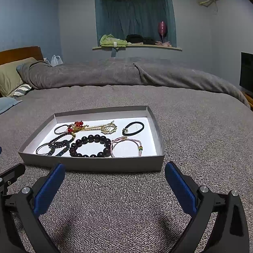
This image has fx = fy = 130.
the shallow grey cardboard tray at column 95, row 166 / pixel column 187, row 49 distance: 2462 millimeters.
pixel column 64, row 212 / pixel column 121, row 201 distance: 83 millimeters.
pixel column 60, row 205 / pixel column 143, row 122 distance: 268 millimeters.
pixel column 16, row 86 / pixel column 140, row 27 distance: 2587 millimeters.
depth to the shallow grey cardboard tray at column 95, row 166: 189 millimeters.
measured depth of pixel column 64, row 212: 127 millimeters.
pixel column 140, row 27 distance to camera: 2083 millimeters.
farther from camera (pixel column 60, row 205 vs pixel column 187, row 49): Pixel column 187, row 49.
